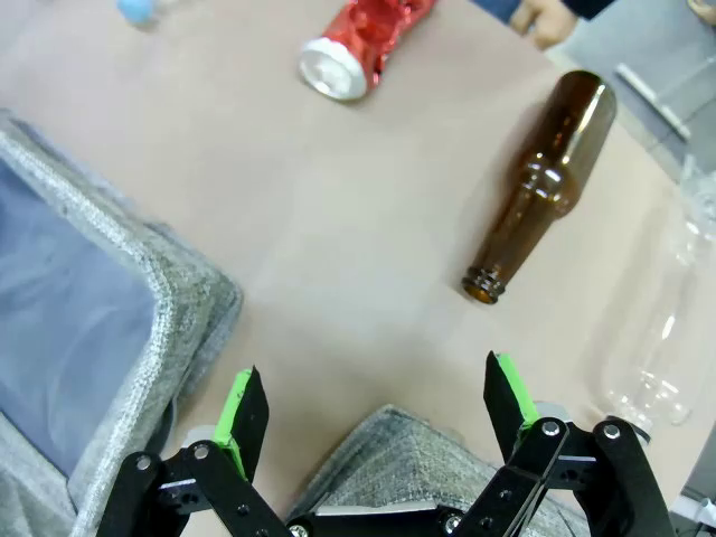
camera-to-bare table located at (336, 224) distance (centimetres)	25.7
distance camera to the point at (476, 275) (centimetres)	23.4
the point at (503, 264) depth from viewpoint (centimetres)	23.0
camera-to-point at (427, 275) distance (centimetres)	26.1
